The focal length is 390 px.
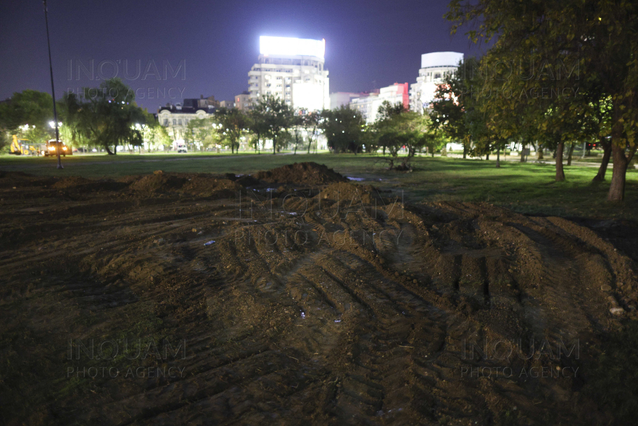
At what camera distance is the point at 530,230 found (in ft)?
25.9

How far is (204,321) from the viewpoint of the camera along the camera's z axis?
14.7 feet

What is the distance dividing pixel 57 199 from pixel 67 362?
35.6ft

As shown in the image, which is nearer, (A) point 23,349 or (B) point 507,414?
(B) point 507,414

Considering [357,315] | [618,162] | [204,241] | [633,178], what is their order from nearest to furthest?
1. [357,315]
2. [204,241]
3. [618,162]
4. [633,178]

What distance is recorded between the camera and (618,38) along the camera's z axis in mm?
9032

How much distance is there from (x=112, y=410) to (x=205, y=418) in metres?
0.78

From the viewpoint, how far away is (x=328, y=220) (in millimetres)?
9453

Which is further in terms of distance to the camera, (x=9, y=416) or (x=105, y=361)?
(x=105, y=361)

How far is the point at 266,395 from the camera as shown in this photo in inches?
124

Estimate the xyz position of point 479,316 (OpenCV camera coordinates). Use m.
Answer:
(1.86, 1.20, 4.45)

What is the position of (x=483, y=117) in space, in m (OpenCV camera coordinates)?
(5.98, -3.46, 14.08)

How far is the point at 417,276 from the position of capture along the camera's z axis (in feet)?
19.1

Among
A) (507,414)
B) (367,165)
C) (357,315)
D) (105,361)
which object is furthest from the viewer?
(367,165)

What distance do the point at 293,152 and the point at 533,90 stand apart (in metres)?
71.1

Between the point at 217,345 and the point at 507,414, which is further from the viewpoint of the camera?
the point at 217,345

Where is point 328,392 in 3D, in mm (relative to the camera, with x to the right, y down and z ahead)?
(75, 1475, 3171)

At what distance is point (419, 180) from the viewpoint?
20.6 meters

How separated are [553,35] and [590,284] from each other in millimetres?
6404

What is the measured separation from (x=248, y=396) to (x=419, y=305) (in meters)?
2.48

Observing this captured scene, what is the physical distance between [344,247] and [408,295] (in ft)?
7.14

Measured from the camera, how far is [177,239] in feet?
25.4

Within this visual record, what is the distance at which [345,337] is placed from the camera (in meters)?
4.06
